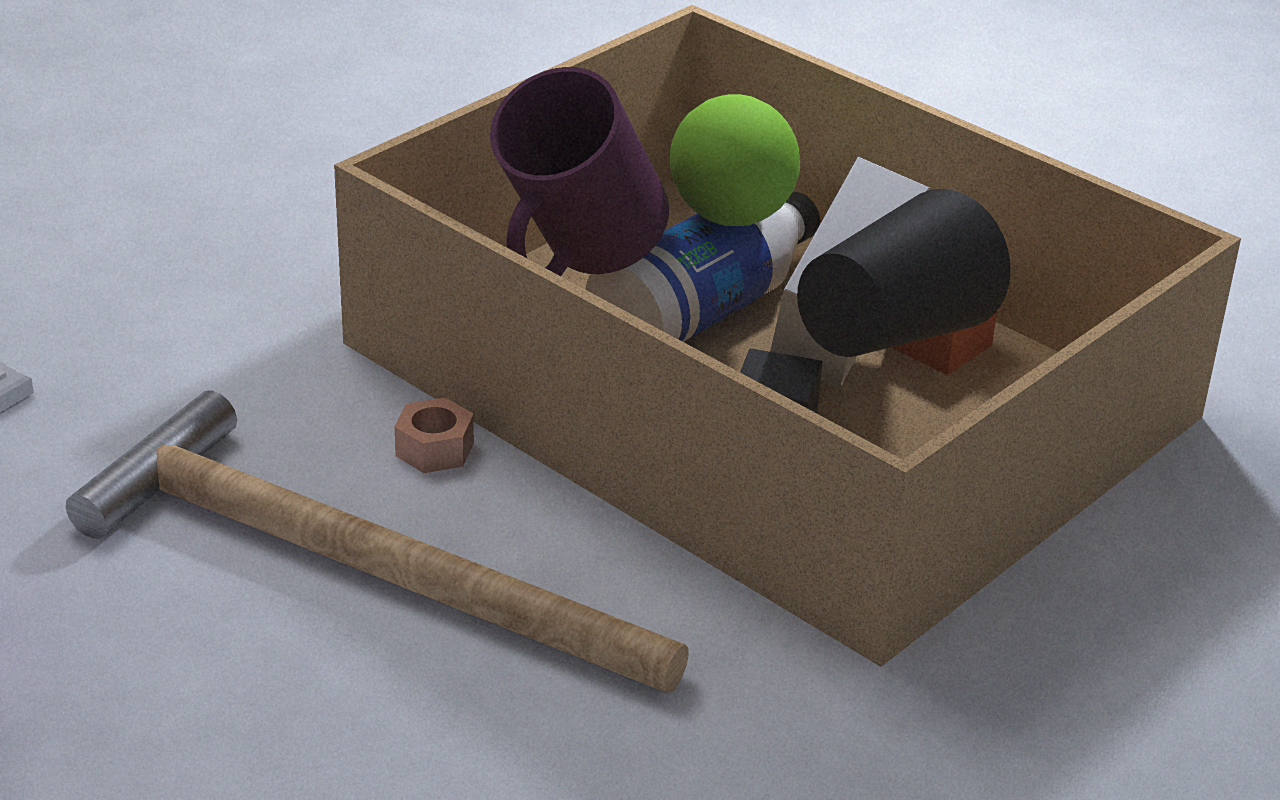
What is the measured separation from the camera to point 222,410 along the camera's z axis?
1.24 metres

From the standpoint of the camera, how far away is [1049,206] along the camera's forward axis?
4.273ft

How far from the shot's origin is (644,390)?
45.41 inches

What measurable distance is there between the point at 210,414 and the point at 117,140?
36.5 cm

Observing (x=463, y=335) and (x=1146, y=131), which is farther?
(x=1146, y=131)

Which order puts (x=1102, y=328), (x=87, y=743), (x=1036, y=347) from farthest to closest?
(x=1036, y=347), (x=1102, y=328), (x=87, y=743)

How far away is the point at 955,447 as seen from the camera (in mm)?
1073

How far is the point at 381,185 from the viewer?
1.25 metres

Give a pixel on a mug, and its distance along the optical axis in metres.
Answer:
[590, 197], 1.226 metres

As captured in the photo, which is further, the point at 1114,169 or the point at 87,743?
the point at 1114,169

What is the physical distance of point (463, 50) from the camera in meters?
1.65

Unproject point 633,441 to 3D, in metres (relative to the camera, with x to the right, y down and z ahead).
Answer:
(-0.003, 0.022, 1.177)

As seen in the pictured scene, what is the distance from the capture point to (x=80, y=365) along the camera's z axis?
130.4 centimetres

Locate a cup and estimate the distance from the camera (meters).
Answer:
[907, 276], 1.137 meters

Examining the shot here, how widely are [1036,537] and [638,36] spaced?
42.3 cm

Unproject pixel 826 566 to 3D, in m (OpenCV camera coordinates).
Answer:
(0.092, 0.082, 1.112)

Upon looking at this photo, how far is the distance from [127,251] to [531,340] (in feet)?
1.10

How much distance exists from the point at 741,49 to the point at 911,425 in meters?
0.29

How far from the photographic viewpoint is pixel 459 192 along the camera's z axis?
1341 mm
